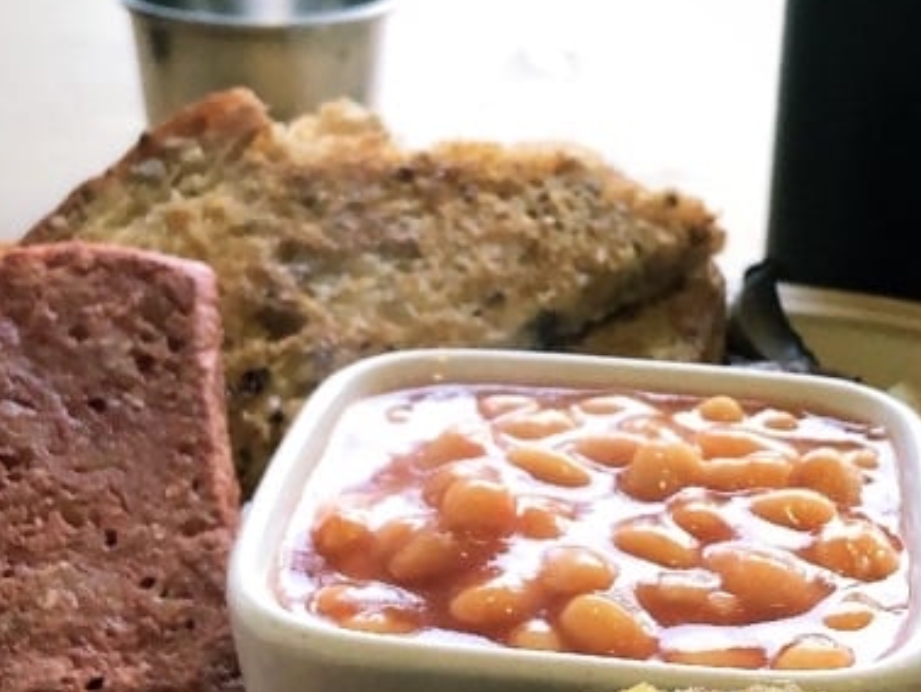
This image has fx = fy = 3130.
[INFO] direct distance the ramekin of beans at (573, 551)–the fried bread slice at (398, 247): 11.6 cm.
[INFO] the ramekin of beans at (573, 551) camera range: 38.0 cm.
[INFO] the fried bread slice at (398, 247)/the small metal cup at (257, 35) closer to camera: The fried bread slice.
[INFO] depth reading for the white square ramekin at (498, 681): 35.8 cm.
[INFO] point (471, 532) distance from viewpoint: 38.5 cm.
